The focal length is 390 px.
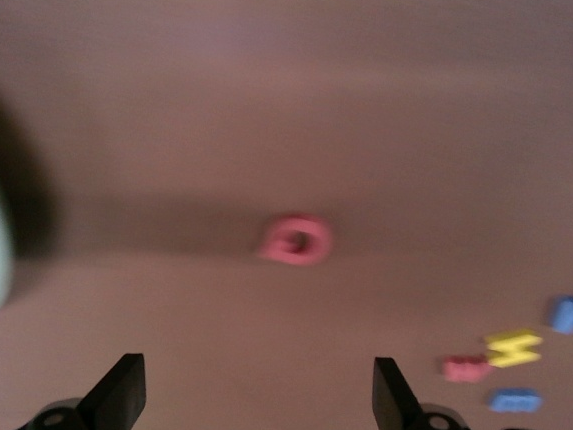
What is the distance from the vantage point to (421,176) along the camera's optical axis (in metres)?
0.212

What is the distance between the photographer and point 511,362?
306 millimetres

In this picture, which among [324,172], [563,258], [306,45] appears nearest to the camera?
[306,45]

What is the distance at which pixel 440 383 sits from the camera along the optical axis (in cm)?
31.7

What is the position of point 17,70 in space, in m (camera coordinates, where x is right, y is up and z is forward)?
(-0.120, 0.064, 0.173)

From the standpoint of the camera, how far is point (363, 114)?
0.630 feet

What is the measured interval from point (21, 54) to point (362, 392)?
0.320m

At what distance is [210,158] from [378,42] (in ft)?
0.317

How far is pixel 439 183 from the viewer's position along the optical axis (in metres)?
0.215

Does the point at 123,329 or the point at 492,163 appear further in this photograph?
the point at 123,329

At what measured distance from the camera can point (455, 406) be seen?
33.7cm

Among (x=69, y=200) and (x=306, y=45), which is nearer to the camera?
(x=306, y=45)

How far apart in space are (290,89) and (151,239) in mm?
116

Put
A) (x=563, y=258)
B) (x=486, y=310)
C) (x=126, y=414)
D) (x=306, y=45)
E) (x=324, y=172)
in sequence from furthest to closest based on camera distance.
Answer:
(x=486, y=310), (x=563, y=258), (x=324, y=172), (x=306, y=45), (x=126, y=414)

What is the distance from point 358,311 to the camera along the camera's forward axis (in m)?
0.265

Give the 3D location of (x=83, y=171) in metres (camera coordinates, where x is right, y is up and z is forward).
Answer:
(-0.105, 0.022, 0.199)

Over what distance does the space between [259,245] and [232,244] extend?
0.053 ft

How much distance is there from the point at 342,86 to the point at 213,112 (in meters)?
0.062

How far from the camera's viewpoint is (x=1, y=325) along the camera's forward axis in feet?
0.838

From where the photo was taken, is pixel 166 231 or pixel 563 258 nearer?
pixel 166 231

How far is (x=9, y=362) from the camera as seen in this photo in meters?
0.277

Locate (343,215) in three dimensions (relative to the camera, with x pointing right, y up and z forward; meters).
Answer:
(0.033, 0.000, 0.223)

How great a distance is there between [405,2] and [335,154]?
0.073m
